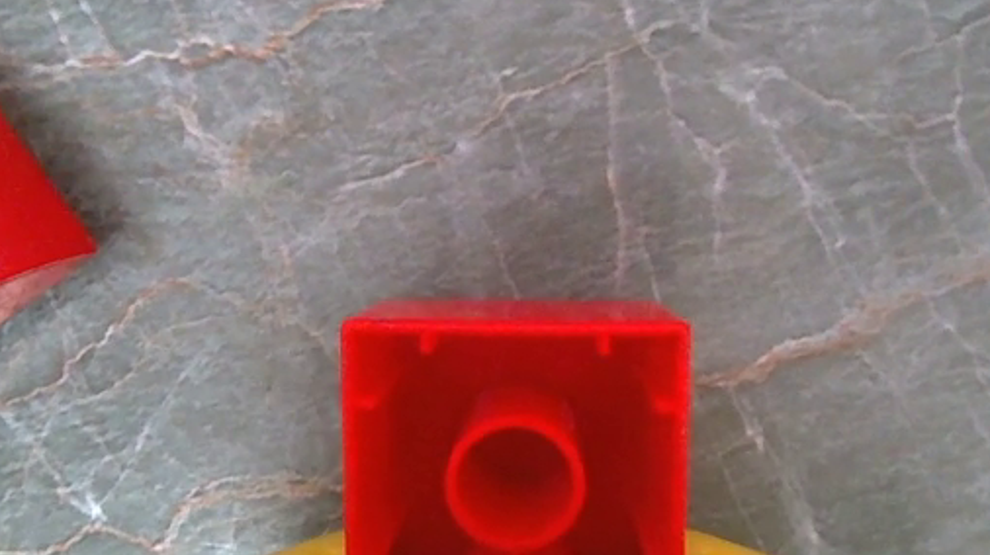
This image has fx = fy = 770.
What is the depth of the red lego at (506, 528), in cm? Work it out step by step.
Actual span ≈ 3.0 cm
Opposite edges: (347, 528), (683, 528)
Span in pixels = 683 - 347 = 336 px
Depth = focal length * actual span / span in pixels = 770 * 3.0 / 336 = 6.9 cm
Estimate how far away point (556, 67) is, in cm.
9.0
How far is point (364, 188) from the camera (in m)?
0.091
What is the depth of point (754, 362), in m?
0.091
